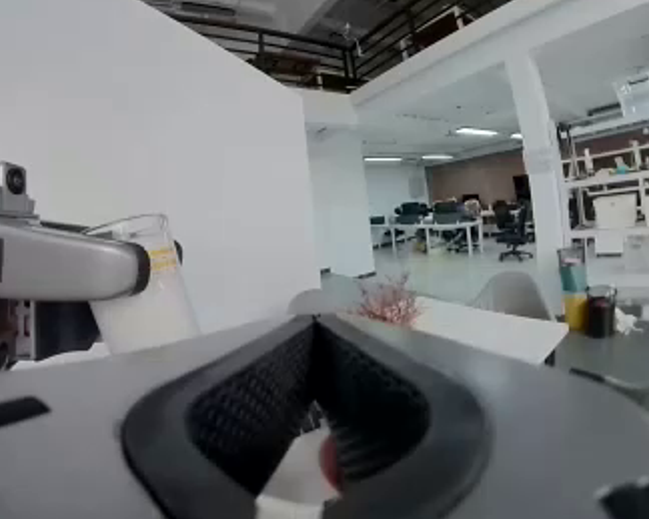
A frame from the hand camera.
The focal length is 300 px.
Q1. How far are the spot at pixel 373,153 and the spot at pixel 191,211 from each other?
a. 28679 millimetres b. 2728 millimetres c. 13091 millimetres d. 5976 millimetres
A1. d

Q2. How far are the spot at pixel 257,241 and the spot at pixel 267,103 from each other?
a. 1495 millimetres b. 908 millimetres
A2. b

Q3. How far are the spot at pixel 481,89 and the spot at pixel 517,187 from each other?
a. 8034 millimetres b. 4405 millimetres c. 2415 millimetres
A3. b

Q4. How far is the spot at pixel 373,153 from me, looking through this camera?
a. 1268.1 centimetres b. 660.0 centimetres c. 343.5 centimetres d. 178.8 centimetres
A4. b

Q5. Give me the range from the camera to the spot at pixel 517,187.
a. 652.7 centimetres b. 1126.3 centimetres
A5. a

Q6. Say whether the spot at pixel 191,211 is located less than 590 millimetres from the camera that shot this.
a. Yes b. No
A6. b

